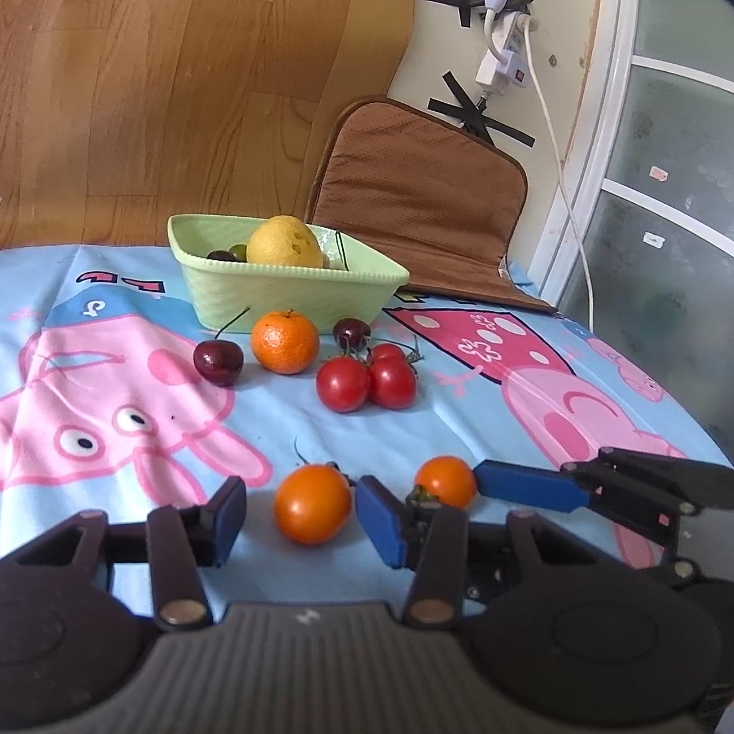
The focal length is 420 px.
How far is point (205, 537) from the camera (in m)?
0.103
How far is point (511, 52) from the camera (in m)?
0.386
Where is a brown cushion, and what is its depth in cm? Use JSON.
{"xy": [405, 182], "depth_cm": 52.2}
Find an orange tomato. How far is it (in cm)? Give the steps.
Position in the image: (314, 500)
Edge pixels: (312, 464), (312, 545)
Apparent size = 545 − 464 = 81 px
Real size ≈ 3.1 cm
Distance = focal length × real size / apparent size = 420 × 3.1 / 81 = 16.1 cm
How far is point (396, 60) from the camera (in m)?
0.405
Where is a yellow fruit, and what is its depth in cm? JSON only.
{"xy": [283, 240], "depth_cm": 30.9}
